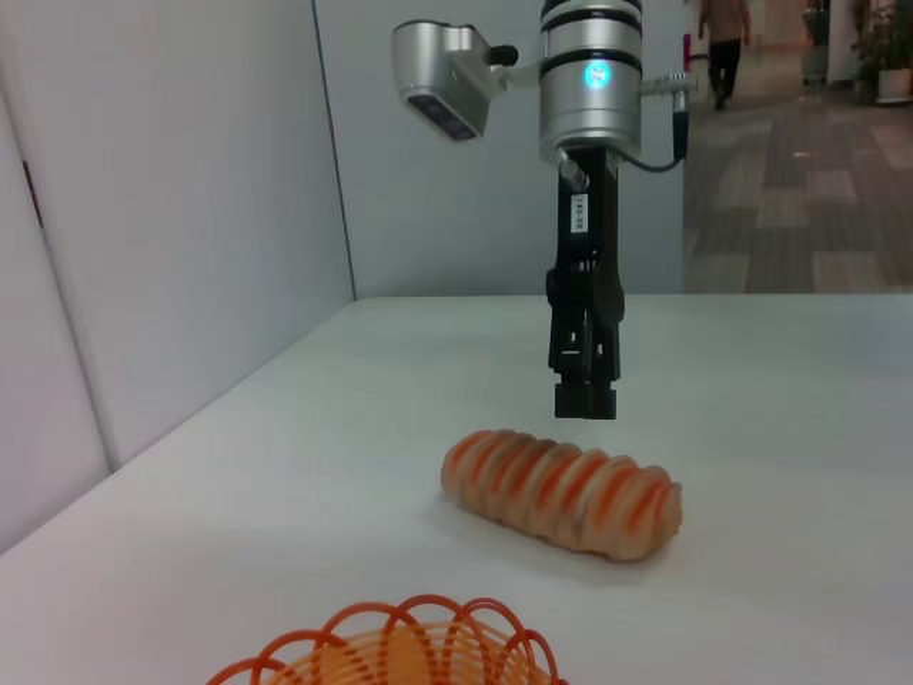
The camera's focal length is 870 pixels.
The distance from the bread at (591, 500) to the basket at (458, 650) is 4.7 inches.
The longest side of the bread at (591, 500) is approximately 5.4 inches.
